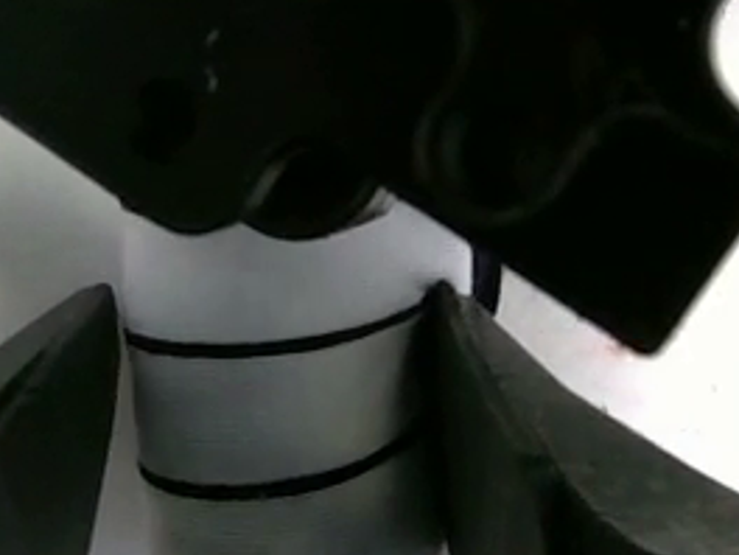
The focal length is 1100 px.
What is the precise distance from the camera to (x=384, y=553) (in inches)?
5.32

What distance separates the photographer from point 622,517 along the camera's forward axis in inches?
3.01

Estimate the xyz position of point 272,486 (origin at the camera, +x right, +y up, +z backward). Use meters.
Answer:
(-0.011, -0.024, -0.129)

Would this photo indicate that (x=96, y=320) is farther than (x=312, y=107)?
Yes

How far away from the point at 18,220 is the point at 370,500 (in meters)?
0.061

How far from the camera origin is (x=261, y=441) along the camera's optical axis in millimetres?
128

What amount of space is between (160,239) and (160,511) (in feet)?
0.110

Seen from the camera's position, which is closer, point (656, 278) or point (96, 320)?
point (656, 278)

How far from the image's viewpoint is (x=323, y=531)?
13.1 centimetres

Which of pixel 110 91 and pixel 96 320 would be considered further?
pixel 96 320

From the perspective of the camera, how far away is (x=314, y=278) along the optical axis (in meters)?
0.124

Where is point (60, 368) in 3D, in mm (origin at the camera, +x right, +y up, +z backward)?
(-33, -10, -116)

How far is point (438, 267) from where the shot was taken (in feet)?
0.451

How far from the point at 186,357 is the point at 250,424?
0.011 metres

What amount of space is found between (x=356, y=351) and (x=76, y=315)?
0.110 ft

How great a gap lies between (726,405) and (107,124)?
0.167 meters

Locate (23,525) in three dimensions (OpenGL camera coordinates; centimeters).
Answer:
(-3.2, -2.3, -10.2)

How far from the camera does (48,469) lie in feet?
0.365

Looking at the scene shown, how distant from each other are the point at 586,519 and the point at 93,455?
7.6cm

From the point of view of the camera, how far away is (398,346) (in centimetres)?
13.4

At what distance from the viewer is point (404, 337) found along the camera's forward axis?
134 millimetres
